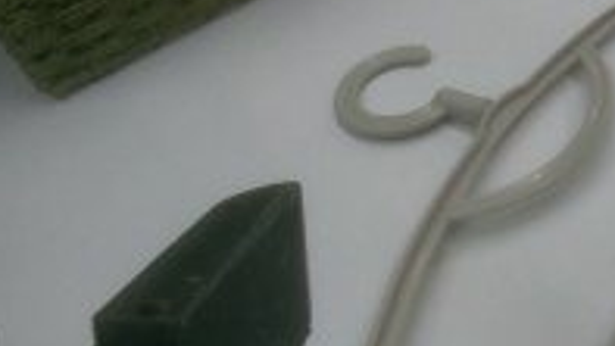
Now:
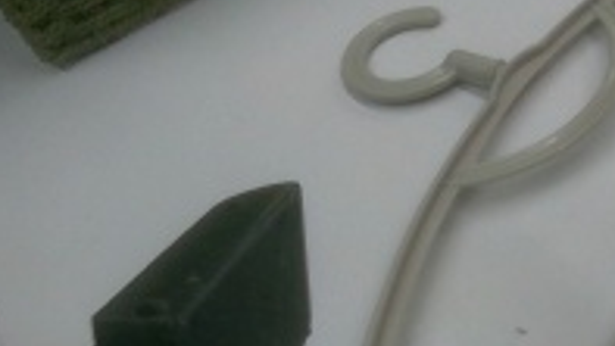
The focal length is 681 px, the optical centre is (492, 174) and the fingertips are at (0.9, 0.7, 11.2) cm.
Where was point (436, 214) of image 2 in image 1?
[426, 246]
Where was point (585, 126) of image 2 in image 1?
[568, 162]
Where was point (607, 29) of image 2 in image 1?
[588, 70]
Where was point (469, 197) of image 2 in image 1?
[458, 231]
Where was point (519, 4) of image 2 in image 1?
[505, 44]
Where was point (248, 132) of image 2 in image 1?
[243, 163]
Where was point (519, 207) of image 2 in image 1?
[505, 240]
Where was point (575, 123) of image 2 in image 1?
[560, 159]
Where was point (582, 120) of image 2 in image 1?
[566, 156]
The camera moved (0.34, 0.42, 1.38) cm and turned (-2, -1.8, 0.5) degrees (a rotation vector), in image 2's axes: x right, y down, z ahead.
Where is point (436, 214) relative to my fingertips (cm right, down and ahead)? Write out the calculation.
In image 1: (426, 246)
Lens distortion: small
Corrected for the turn = (426, 246) rotated by (2, 1.8, -0.5) degrees = (448, 222)
Parallax in x = 448 − 436 = 12 px
Pixels from centre = 448 − 492 = -44 px
Depth = (focal length × move right − pixels from centre × move ahead) ÷ parallax = (681 × 0.34 − (-44) × 1.38) ÷ 12 = (231.54 − (-60.72)) ÷ 12 = 292.26 ÷ 12 = 24.4 cm
Right of the camera = (x − centre x) × depth ÷ focal length = (436 − 492) × 24.4 ÷ 681 = -2.0 cm
Down from the camera = (y − centre y) × depth ÷ focal length = (214 − 174) × 24.4 ÷ 681 = 1.4 cm
From the fingertips = (right, down, depth) − fingertips = (-2.0, 1.4, 24.4) − (0.9, 0.7, 11.2) = (-2.9, 0.7, 13.2) cm
Between the fingers? no
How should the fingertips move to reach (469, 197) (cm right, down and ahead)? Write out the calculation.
In image 1: (458, 231)
Lens distortion: small, but there's too little parallax to triangulate reliably
Depth ≈ 25.8 cm
Right of the camera = (x − centre x) × depth ÷ focal length = (469 − 492) × 25.8 ÷ 681 = -0.9 cm
Down from the camera = (y − centre y) × depth ÷ focal length = (197 − 174) × 25.8 ÷ 681 = 0.9 cm
From the fingertips = (right, down, depth) − fingertips = (-0.9, 0.9, 25.8) − (0.9, 0.7, 11.2) = (-1.8, 0.2, 14.6) cm
Between the fingers? no
